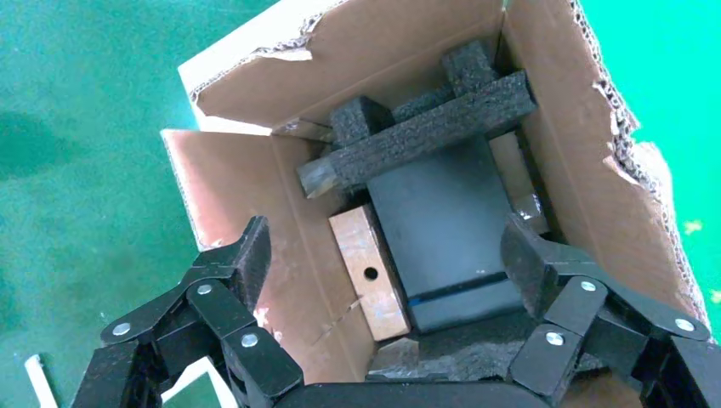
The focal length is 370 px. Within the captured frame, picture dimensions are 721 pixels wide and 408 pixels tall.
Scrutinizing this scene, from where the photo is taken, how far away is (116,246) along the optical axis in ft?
2.109

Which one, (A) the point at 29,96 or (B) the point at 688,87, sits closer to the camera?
(B) the point at 688,87

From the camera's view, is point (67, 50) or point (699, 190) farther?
point (67, 50)

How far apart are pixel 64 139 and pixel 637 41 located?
83.5 cm

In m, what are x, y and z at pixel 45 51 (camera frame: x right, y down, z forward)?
(-0.521, -0.260, 0.606)

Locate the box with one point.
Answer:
(366, 256)

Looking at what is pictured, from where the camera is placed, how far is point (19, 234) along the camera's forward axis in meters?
0.705

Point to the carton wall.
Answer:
(247,195)

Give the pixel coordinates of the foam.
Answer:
[426, 137]

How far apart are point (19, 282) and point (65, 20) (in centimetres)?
51.4

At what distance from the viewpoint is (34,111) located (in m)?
0.637

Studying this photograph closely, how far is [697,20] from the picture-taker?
1.174 feet

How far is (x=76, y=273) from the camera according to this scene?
2.221ft

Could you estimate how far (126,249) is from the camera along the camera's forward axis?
0.639 meters

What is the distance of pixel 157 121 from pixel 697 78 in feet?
2.233

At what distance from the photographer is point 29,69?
2.041 ft

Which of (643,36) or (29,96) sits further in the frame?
(29,96)

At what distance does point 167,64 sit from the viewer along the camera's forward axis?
0.546 meters

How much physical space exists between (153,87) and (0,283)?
0.562 m

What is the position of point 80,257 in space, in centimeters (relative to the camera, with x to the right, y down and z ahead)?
(-51.2, 8.9, 66.7)
